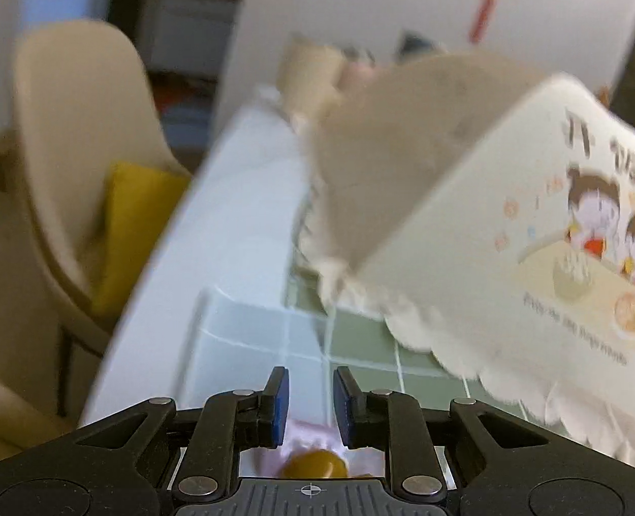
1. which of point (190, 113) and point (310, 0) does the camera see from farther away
Point (190, 113)
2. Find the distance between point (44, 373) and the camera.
87.8 centimetres
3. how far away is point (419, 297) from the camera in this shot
26.3 centimetres
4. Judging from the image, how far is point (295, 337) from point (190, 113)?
288.3 centimetres
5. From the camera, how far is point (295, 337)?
22.8 centimetres
